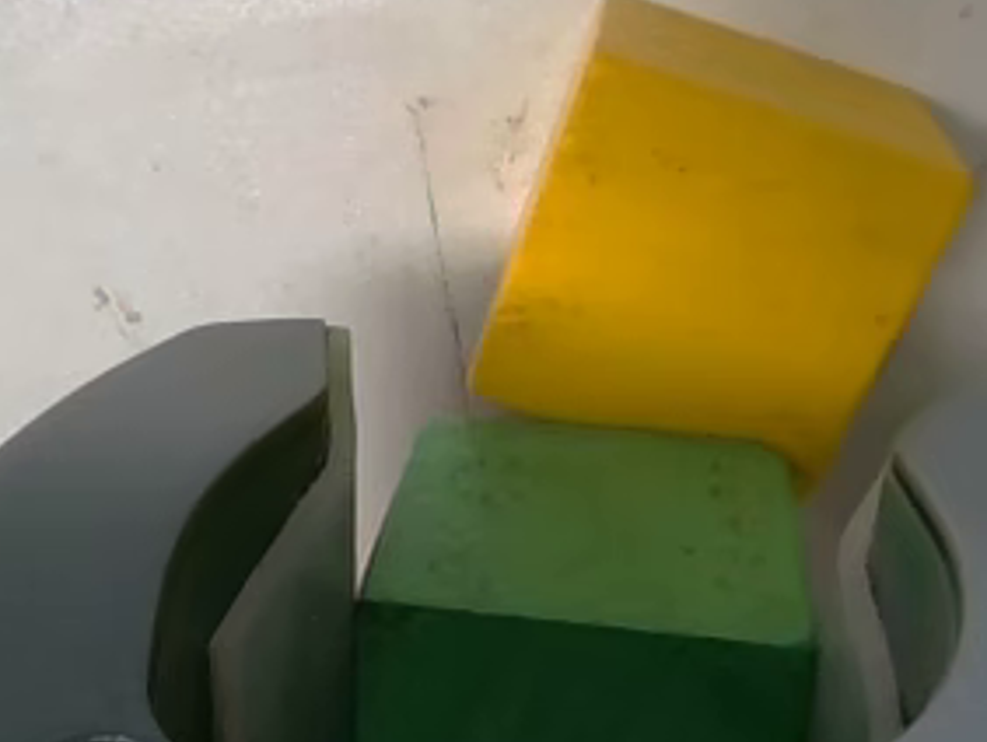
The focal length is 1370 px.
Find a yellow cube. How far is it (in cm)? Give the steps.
Pixel: (747, 208)
Edge pixels: (537, 189), (908, 316)
Apparent span = √((908 - 537)² + (316 - 189)²) = 392 px
Real span ≈ 4.0 cm
Distance = focal length · real span / apparent span = 1370 · 4.0 / 392 = 14.0 cm
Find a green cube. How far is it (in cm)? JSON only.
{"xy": [582, 621], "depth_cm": 11.3}
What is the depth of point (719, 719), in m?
0.113
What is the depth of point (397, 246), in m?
0.187
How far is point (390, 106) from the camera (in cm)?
17.8
